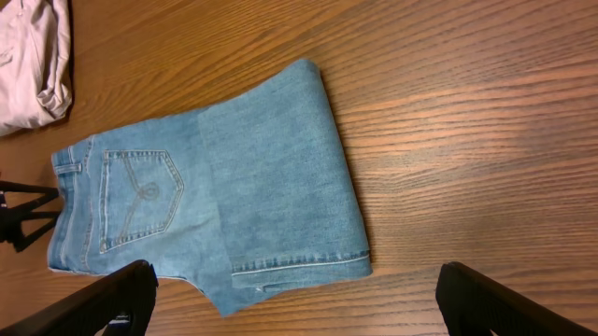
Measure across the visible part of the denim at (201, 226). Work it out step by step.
Physical span ≈ 26.2 cm
Endpoints: (170, 116), (226, 314)
Apparent span = √((226 - 170)² + (314 - 116)²) = 206 px
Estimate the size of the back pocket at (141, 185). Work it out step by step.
Physical span ≈ 12.1 cm
Endpoints: (141, 150), (141, 237)
Apparent span = 237 - 150 = 87 px
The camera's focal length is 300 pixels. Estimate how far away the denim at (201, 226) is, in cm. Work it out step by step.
Depth = focal length × physical span / apparent span = 300 × 26.2 / 206 = 38.2 cm
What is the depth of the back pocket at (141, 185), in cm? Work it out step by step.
Depth = focal length × physical span / apparent span = 300 × 12.1 / 87 = 41.7 cm
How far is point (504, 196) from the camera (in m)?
0.257
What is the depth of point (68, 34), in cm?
54.1
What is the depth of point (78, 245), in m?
0.448
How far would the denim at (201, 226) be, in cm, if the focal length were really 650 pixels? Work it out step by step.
Depth = focal length × physical span / apparent span = 650 × 26.2 / 206 = 82.7 cm
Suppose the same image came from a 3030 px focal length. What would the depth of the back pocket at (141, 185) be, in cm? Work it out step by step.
Depth = focal length × physical span / apparent span = 3030 × 12.1 / 87 = 421.4 cm
